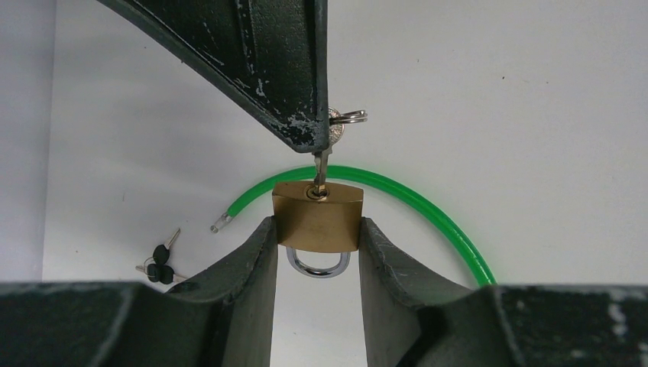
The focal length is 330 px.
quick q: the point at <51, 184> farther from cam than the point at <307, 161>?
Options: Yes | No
Yes
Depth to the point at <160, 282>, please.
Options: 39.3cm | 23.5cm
39.3cm
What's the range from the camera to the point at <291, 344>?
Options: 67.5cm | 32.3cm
32.3cm
